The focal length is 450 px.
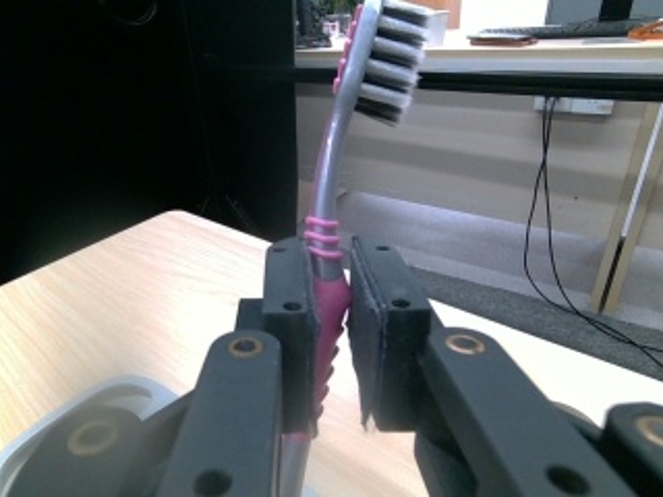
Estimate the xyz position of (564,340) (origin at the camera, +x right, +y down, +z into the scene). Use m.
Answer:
(0.697, 0.278, 1.426)

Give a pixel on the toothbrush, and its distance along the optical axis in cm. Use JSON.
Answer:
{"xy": [330, 208], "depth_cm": 9.6}

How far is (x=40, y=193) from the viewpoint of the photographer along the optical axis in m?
1.118

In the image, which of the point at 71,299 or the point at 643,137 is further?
the point at 643,137

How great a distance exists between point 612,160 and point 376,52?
1.414 metres

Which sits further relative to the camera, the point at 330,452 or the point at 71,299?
the point at 71,299

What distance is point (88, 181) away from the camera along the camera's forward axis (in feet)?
4.003

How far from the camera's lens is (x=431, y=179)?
1640 mm

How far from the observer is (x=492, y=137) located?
4.727 feet

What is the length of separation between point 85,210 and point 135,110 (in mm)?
340

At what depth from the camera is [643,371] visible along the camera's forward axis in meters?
1.308

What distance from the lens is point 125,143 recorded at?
130.4 centimetres

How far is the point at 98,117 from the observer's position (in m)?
1.218

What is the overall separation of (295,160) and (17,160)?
0.794 metres

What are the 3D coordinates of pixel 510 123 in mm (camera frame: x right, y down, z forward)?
(526, -372, 1388)

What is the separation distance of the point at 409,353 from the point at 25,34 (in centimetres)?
134.4

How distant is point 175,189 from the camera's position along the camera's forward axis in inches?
58.37

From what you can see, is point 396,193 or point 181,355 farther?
point 396,193
